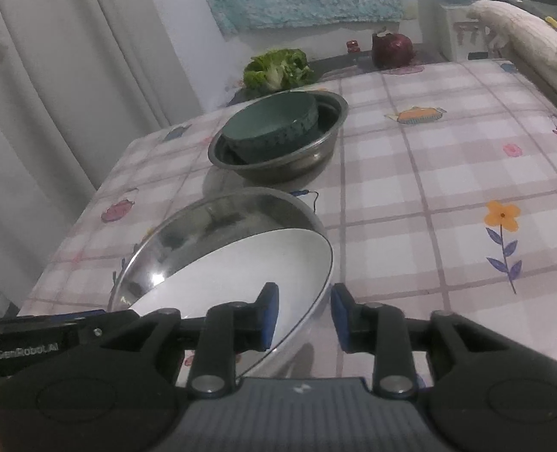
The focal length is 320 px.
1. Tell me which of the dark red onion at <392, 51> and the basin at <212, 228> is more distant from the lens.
the dark red onion
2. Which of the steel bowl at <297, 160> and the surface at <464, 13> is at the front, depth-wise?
the steel bowl at <297, 160>
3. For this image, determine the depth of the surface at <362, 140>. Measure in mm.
about 357mm
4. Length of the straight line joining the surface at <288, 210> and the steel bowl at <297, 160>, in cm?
about 7.6cm
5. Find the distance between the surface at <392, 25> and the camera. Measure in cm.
about 164.7cm
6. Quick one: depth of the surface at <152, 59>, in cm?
about 155.2cm
